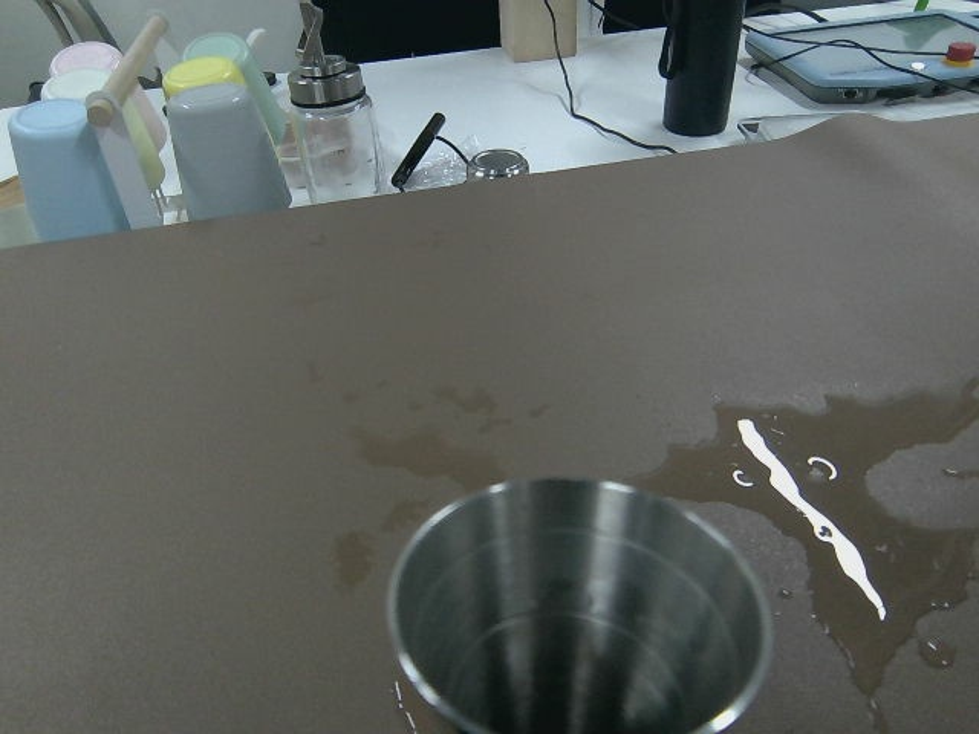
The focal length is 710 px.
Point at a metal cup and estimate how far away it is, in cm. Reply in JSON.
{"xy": [559, 604], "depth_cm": 20.1}
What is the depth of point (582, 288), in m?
0.375
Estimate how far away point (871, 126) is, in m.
0.498
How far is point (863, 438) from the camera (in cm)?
28.1
